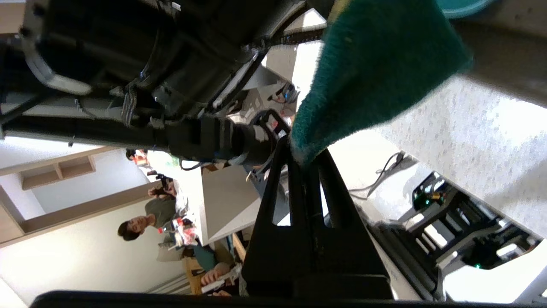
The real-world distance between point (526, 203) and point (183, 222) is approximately 1707 millimeters.
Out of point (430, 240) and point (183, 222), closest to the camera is point (430, 240).
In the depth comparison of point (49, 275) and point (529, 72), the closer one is point (529, 72).
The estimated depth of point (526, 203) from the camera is 226 millimeters.
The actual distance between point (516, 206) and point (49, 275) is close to 4241 millimeters.
